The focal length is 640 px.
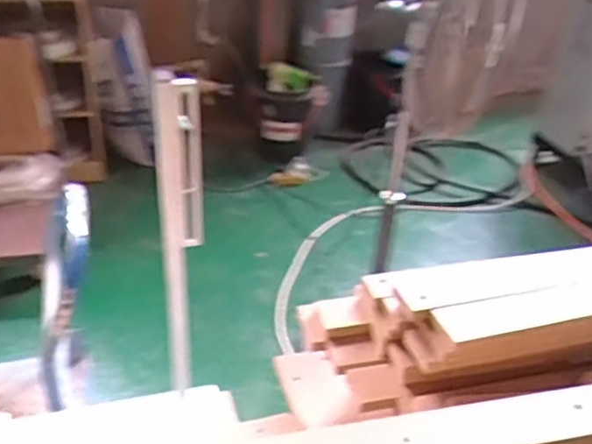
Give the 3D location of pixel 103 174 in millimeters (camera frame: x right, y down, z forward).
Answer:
(-804, -198, 2699)

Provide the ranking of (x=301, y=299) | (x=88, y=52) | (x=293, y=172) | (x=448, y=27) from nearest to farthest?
1. (x=448, y=27)
2. (x=301, y=299)
3. (x=88, y=52)
4. (x=293, y=172)

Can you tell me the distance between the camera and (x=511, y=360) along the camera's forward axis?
79.7cm

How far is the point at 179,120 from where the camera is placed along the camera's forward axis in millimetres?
1235

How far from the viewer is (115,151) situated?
273.9 centimetres

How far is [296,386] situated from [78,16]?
190.3 centimetres

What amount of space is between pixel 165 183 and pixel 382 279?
0.603 meters

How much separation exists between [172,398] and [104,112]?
1645 millimetres

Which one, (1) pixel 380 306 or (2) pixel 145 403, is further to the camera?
(2) pixel 145 403

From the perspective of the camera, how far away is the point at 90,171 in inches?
105.19

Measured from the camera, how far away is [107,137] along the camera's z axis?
2.788m

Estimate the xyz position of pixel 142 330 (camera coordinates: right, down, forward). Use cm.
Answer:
(-47.2, 33.4, 197.6)

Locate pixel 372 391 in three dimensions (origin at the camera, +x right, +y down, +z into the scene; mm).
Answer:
(100, 222, 837)

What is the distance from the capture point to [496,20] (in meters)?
1.451

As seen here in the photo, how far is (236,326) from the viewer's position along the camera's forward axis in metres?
2.115

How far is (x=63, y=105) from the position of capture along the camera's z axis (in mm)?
2601

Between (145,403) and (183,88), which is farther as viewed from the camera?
(145,403)

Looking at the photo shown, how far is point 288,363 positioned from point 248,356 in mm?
991

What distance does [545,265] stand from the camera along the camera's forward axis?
3.421 ft

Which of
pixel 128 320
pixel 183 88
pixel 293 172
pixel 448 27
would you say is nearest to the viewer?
pixel 183 88

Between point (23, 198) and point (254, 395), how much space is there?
1.128 meters

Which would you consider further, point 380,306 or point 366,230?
point 366,230

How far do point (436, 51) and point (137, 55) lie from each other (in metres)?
1.557
